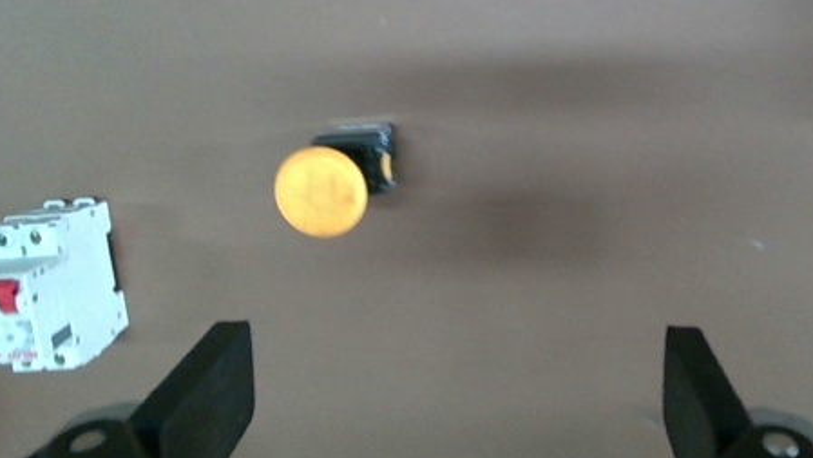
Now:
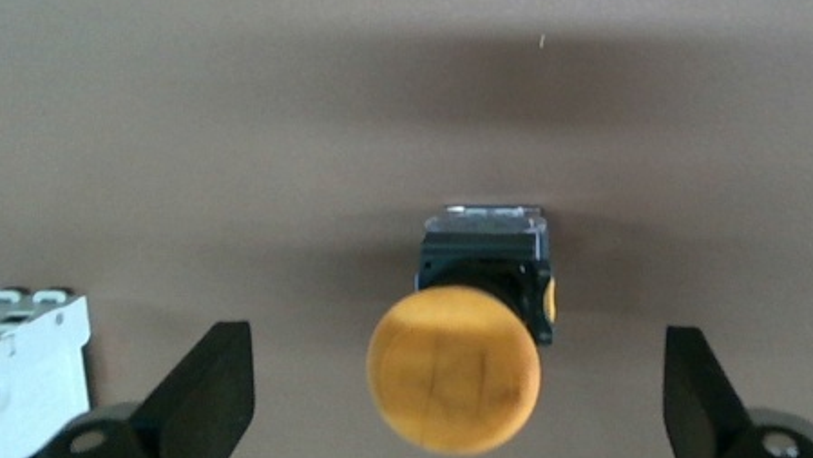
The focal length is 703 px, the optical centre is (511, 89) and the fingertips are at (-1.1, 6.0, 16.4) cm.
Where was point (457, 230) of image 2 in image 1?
[334, 134]
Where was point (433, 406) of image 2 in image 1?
[309, 208]
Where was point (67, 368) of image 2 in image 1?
[99, 247]
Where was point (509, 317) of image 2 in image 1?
[349, 163]
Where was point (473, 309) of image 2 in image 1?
[329, 156]
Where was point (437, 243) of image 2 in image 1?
[320, 139]
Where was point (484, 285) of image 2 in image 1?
[339, 150]
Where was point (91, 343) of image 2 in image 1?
[112, 232]
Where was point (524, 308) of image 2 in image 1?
[367, 169]
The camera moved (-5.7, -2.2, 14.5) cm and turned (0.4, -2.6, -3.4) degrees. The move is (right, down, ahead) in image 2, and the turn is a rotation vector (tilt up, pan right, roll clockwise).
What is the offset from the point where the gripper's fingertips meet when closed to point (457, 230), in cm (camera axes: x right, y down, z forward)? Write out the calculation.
Match in image 1: (334, 134)
Lens distortion: small
Corrected for the turn = (334, 134) rotated by (-0.4, 2.6, 3.4) degrees = (365, 129)
Shift in y = 129 - 230 = -101 px
Pixels from centre = 129 - 89 = 40 px
Depth = (focal length · move down - pixels from centre · move ahead) / shift = (703 · (-2.2) - 40 · 14.5) / (-101) = (-1546.6 - 580) / (-101) = -2126.6 / (-101) = 21.1 cm
Right of the camera = (x - centre x) · depth / focal length = (457 - 511) · 21.1 / 703 = -1.6 cm
Down from the camera = (y - centre y) · depth / focal length = (230 - 89) · 21.1 / 703 = 4.2 cm
From the fingertips = (right, down, depth) - fingertips = (-1.6, 4.2, 21.1) - (-1.1, 6.0, 16.4) = (-0.5, -1.8, 4.7) cm
Is that point where the fingertips would close? no
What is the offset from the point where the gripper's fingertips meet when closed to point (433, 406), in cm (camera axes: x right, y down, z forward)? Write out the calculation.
Match in image 1: (309, 208)
Lens distortion: small
Corrected for the turn = (309, 208) rotated by (-0.4, 2.6, 3.4) degrees = (336, 200)
Shift in y = 200 - 406 = -206 px
Pixels from centre = 200 - 89 = 111 px
Depth = (focal length · move down - pixels from centre · move ahead) / shift = (703 · (-2.2) - 111 · 14.5) / (-206) = (-1546.6 - 1609.5) / (-206) = -3156.1 / (-206) = 15.3 cm
Right of the camera = (x - centre x) · depth / focal length = (433 - 511) · 15.3 / 703 = -1.7 cm
Down from the camera = (y - centre y) · depth / focal length = (406 - 89) · 15.3 / 703 = 6.9 cm
From the fingertips = (right, down, depth) - fingertips = (-1.7, 6.9, 15.3) - (-1.1, 6.0, 16.4) = (-0.6, 0.9, -1.1) cm
Is that point where the fingertips would close? yes
